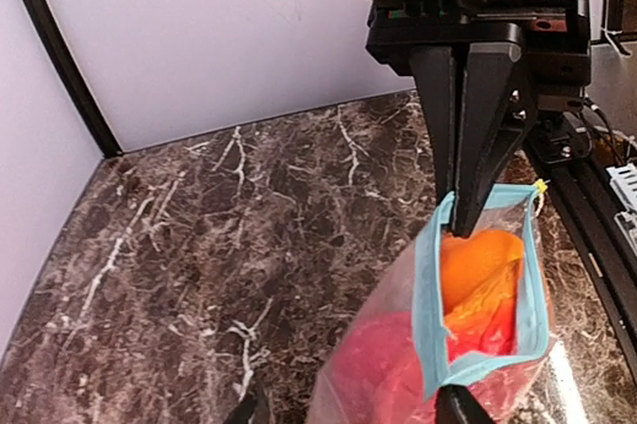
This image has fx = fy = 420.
| the food at pixel (470,260) separation from fingertips | 10 centimeters |
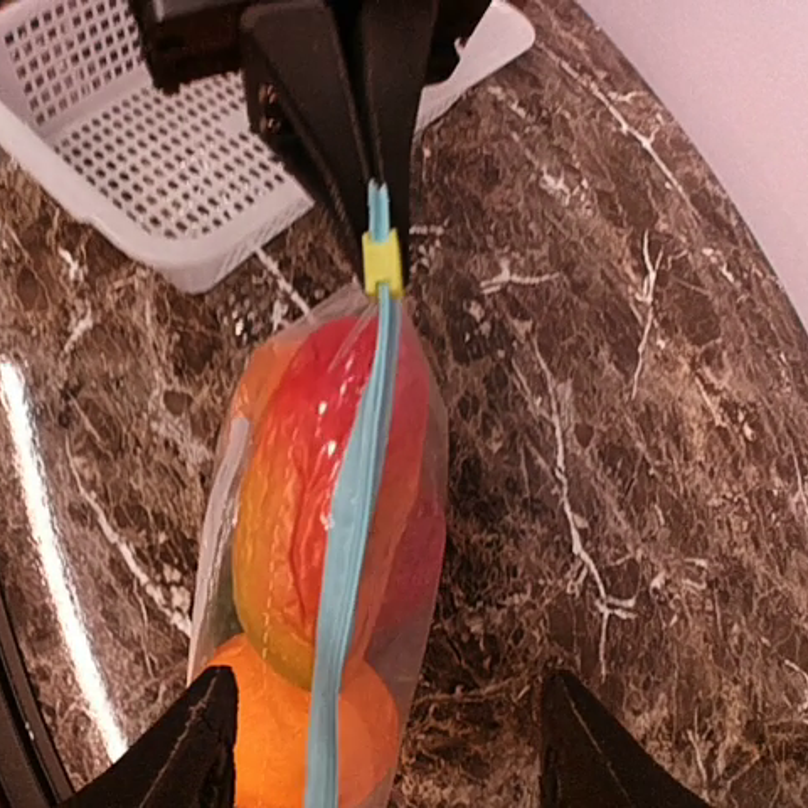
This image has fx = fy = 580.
| the blue zip strip at pixel (332,638) separation from fingertips | 3 centimeters |
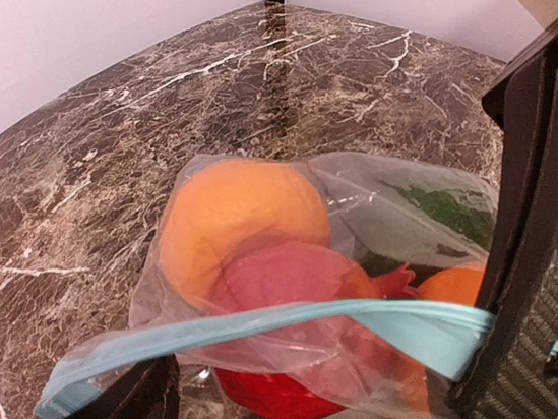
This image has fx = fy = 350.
| the food at pixel (239,203) separation from fingertips | 7 centimeters |
